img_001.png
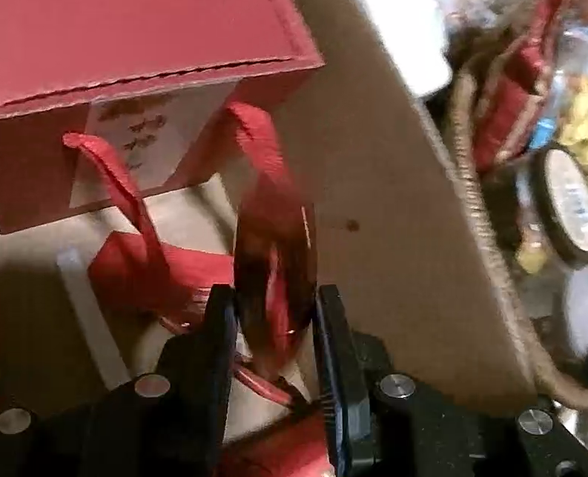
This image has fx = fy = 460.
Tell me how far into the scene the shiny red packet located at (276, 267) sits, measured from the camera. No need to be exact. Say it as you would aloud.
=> Eleven centimetres.
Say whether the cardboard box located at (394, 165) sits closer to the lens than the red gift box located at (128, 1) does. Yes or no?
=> No.
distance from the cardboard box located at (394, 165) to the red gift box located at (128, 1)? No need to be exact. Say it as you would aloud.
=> Eleven centimetres.
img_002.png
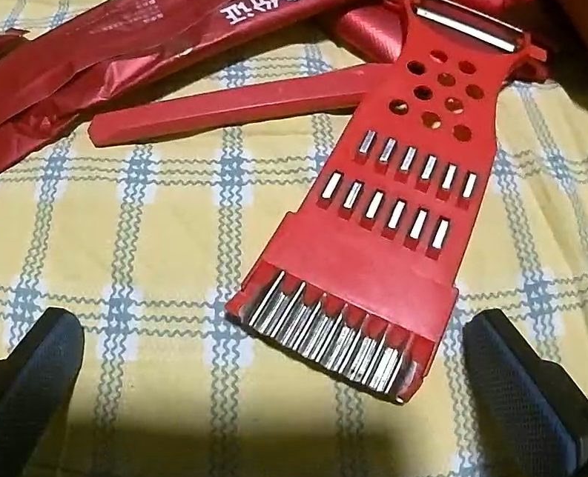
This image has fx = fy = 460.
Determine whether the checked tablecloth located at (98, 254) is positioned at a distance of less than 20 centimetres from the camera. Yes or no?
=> Yes.
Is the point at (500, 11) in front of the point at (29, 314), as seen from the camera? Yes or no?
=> No.
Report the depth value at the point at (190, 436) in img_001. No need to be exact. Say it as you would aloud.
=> Seven centimetres.
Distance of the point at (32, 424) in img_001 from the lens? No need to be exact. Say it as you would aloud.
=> Seven centimetres.
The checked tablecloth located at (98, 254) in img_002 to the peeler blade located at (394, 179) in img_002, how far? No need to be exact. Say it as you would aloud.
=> Eight centimetres.
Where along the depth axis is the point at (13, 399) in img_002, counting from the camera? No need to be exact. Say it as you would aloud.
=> Seven centimetres.
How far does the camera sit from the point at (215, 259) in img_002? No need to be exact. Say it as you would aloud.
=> Twelve centimetres.
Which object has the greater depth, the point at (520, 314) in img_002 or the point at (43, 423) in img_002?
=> The point at (520, 314) in img_002.
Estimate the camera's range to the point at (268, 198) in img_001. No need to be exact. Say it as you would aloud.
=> Twelve centimetres.
